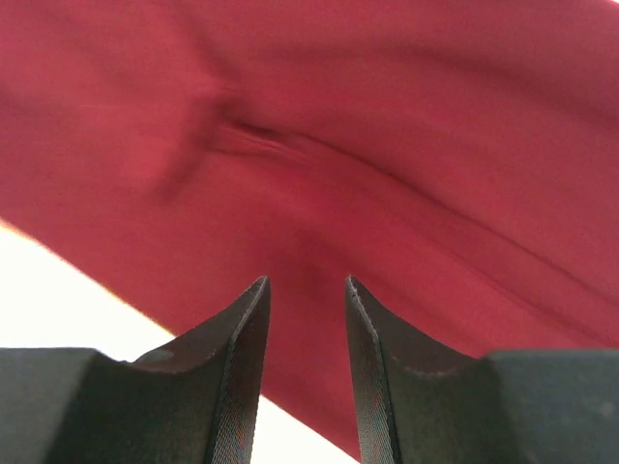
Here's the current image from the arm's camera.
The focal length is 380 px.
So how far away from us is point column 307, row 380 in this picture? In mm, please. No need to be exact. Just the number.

201

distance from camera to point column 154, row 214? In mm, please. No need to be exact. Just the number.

196

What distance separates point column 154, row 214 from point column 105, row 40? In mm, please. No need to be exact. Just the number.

86

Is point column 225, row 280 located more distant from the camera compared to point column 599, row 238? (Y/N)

Y.

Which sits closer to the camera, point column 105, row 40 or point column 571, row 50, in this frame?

point column 571, row 50

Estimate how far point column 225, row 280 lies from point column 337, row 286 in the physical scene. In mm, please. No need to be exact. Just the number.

58

